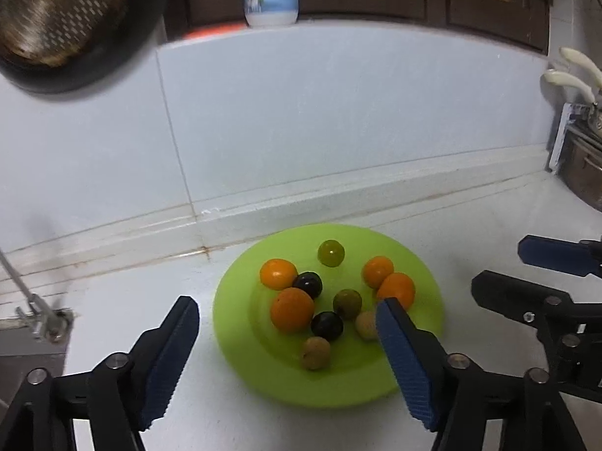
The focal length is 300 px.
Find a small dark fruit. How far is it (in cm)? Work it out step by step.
Location: (328, 324)
Endpoints: (312, 319), (343, 331)
Apparent size = √((343 − 312)² + (331 − 319)²) = 33 px
Physical size ≈ 2.8 cm
Distance from the camera = focal length × physical size ÷ apparent size = 300 × 2.8 ÷ 33 = 25.5 cm
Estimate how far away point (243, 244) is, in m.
0.374
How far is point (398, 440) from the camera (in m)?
0.173
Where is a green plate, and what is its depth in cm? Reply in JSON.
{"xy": [265, 356], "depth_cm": 23.6}
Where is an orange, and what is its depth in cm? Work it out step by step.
Location: (292, 309)
Endpoints: (292, 287), (292, 332)
Apparent size = 332 − 287 = 45 px
Physical size ≈ 3.9 cm
Distance from the camera = focal length × physical size ÷ apparent size = 300 × 3.9 ÷ 45 = 26.0 cm
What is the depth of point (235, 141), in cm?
31.8
